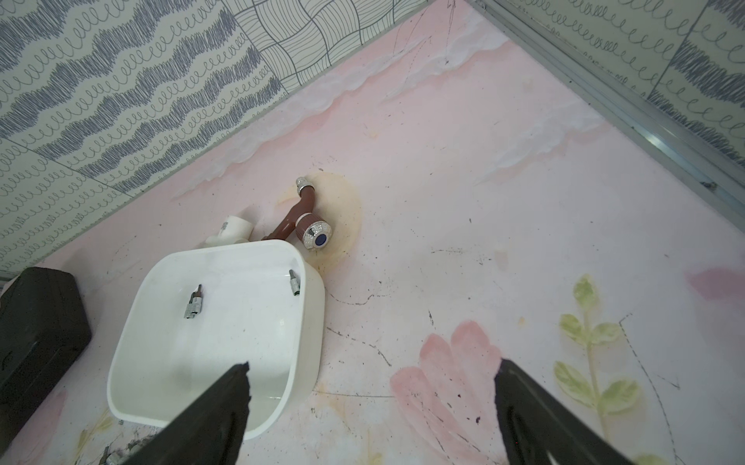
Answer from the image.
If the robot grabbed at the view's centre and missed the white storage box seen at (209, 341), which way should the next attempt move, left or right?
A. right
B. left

B. left

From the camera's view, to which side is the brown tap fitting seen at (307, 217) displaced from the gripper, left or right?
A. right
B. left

B. left

